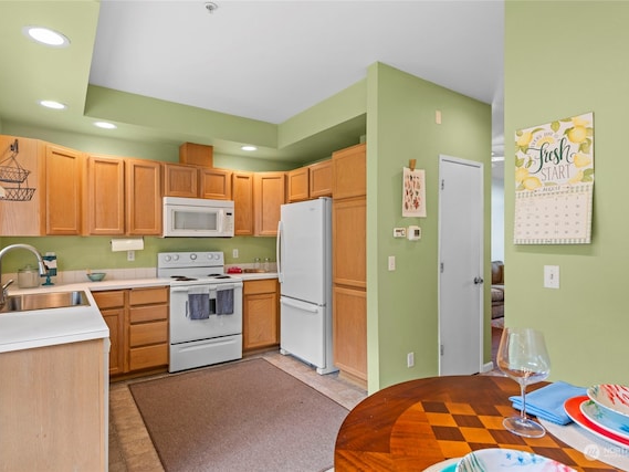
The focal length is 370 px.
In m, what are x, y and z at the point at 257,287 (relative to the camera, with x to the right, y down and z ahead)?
(-0.65, 0.59, 4.18)

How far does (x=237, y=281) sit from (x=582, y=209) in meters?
3.13

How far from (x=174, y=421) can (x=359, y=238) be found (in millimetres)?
2007

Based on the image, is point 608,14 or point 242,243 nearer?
point 608,14

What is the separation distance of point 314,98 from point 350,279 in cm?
175

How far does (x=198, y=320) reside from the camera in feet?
12.2

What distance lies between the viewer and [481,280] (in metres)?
3.63

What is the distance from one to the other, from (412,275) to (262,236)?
7.14 feet

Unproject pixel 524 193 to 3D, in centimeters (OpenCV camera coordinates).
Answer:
(108, -22, 190)

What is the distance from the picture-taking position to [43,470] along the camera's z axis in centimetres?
159

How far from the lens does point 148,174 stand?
3.80 m

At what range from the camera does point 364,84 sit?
123 inches

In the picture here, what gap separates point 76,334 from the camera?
165 centimetres

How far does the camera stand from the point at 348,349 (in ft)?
11.0

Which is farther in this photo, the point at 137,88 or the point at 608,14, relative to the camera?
the point at 137,88

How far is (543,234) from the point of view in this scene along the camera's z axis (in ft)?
5.98

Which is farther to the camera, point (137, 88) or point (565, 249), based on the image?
point (137, 88)

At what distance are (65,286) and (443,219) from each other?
350 cm

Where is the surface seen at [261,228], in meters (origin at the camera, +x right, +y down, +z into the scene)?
(-0.66, -0.10, 4.57)

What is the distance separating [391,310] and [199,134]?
2.57 m

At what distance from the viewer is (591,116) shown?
65.7 inches

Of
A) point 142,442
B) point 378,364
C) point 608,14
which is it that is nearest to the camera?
point 608,14

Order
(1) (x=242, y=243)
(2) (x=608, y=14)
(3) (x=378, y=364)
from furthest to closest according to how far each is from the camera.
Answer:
1. (1) (x=242, y=243)
2. (3) (x=378, y=364)
3. (2) (x=608, y=14)
